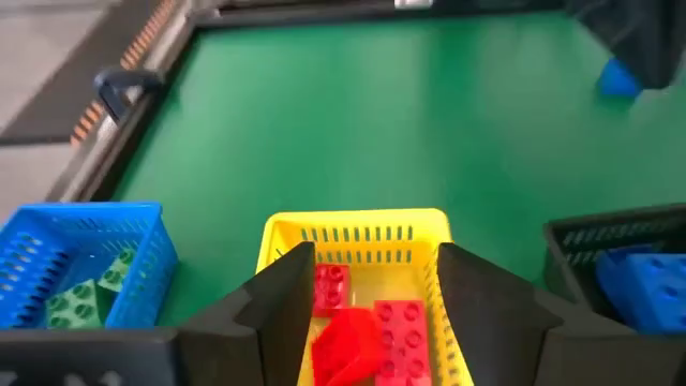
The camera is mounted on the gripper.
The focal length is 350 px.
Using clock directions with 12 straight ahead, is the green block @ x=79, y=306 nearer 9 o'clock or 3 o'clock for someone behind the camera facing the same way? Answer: 9 o'clock
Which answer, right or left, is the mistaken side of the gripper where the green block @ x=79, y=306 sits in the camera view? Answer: right
